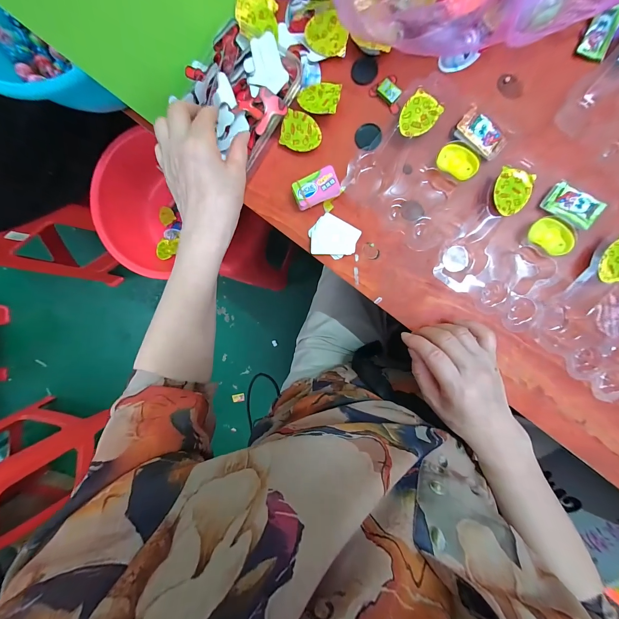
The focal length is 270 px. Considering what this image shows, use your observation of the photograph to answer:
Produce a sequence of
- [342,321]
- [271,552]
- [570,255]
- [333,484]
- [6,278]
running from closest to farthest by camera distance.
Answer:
[271,552]
[333,484]
[570,255]
[342,321]
[6,278]

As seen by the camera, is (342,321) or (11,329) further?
(11,329)

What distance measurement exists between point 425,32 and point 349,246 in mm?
227

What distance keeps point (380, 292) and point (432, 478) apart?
20.3cm

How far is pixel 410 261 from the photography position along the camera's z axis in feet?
1.086

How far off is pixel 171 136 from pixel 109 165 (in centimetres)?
45.8

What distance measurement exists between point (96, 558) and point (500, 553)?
27.0 centimetres

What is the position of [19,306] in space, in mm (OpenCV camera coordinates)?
(-1276, -15, 1167)

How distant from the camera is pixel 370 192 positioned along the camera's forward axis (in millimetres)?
333

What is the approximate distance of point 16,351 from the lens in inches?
47.89

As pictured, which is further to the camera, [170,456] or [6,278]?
[6,278]

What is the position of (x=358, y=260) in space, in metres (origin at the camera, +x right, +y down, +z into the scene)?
(0.064, -0.063, 0.344)

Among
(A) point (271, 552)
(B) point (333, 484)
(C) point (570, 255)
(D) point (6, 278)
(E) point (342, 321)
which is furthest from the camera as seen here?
(D) point (6, 278)

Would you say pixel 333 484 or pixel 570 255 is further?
pixel 570 255

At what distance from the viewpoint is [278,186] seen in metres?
0.358

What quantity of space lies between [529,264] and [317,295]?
0.327m

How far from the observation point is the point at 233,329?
42.75 inches

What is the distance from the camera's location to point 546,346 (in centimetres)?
30.6

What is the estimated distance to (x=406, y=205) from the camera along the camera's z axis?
0.326 meters

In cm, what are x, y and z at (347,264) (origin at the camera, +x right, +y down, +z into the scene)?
(4.9, -5.8, 34.7)

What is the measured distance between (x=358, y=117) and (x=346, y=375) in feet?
1.134

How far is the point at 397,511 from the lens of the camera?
197mm

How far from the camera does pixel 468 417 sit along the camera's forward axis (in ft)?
0.863
